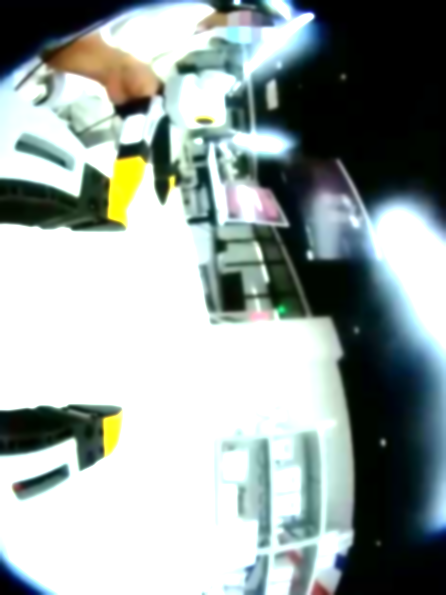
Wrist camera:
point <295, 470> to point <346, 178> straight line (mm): 2510
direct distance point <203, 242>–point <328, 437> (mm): 3265
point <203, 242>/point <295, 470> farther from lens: point <203, 242>
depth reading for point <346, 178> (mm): 710
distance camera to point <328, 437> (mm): 2151
